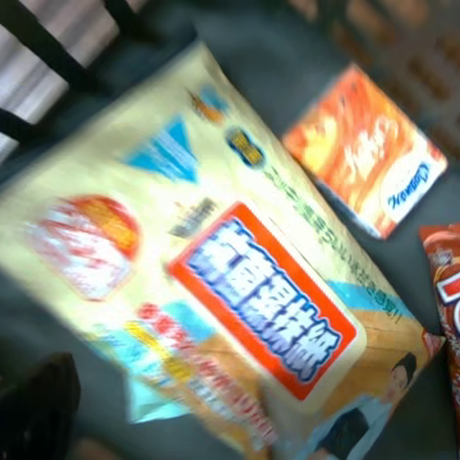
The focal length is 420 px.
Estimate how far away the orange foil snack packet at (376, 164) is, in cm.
21.4
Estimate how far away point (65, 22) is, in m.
0.159
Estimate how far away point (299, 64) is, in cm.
22.3
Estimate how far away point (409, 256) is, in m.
0.244
